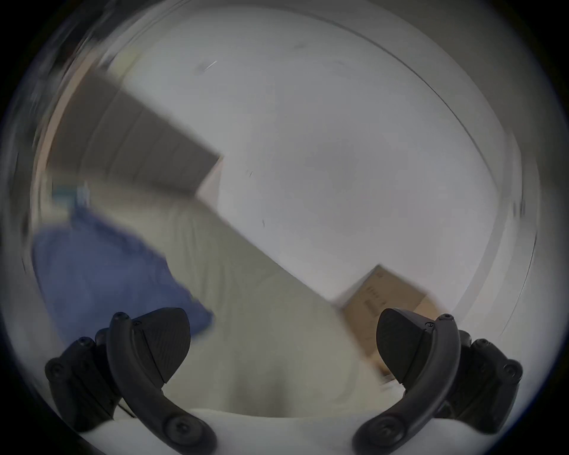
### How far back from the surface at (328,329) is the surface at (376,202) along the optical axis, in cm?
The surface at (376,202) is farther by 43 centimetres.

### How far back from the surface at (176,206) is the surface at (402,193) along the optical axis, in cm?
The surface at (402,193) is farther by 36 centimetres.

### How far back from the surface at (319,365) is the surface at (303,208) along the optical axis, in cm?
The surface at (303,208) is farther by 78 centimetres.

